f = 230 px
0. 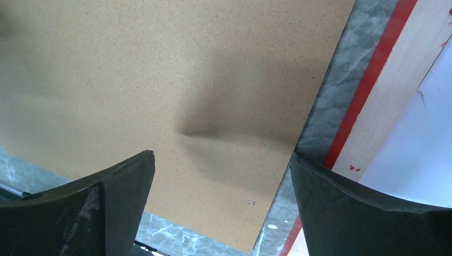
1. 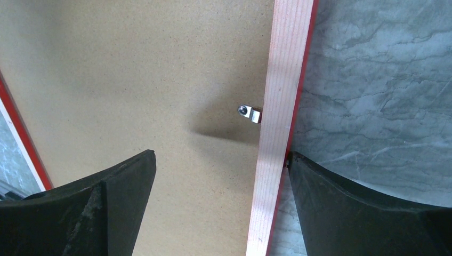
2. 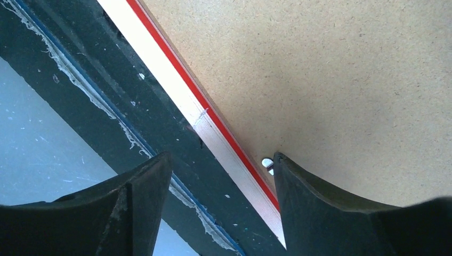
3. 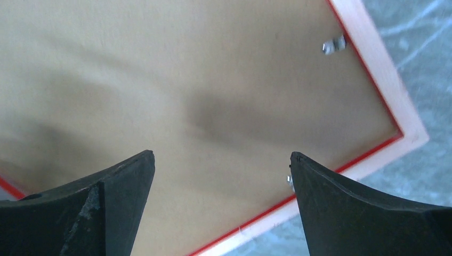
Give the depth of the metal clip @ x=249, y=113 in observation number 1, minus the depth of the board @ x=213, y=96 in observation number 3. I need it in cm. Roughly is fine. -5 cm
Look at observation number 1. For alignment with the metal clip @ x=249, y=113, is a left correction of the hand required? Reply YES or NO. NO
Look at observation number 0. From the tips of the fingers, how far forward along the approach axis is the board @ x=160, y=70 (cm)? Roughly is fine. 4 cm
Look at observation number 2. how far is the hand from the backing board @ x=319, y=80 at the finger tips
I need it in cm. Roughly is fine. 7 cm
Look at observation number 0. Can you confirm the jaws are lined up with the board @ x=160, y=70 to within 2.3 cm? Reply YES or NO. NO
